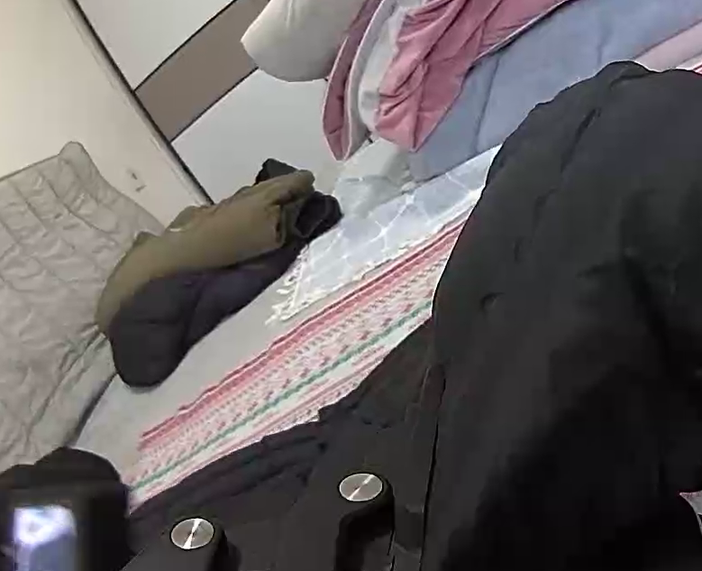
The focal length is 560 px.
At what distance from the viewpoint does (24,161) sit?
1633 millimetres

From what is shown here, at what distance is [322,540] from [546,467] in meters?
0.032

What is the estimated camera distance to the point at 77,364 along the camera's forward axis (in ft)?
4.116

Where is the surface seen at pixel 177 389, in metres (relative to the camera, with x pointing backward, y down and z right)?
(-0.950, 0.184, -0.314)

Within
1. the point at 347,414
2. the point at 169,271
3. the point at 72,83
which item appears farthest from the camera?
the point at 72,83

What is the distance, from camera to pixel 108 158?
204.0 centimetres

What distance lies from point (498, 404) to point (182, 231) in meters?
1.189

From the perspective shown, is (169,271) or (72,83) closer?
(169,271)

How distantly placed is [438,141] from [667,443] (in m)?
0.744

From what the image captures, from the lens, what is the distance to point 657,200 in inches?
2.49

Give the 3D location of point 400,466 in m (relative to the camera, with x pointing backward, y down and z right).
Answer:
(-0.085, 0.029, 0.007)

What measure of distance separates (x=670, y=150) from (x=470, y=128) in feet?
2.355

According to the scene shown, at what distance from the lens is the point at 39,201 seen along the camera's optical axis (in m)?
1.483

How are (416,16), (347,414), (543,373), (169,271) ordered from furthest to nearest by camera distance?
(169,271), (416,16), (347,414), (543,373)

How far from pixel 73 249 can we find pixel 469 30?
1282 millimetres

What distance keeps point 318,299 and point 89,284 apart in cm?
94.5

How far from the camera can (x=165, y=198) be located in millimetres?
2225

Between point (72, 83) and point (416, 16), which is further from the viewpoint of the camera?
point (72, 83)

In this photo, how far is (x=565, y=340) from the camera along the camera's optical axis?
0.211 ft

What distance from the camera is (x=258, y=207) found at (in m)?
1.106

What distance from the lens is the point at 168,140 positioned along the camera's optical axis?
243.6cm

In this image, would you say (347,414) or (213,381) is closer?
(347,414)

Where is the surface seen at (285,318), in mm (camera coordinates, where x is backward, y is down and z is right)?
(-843, 51, -101)
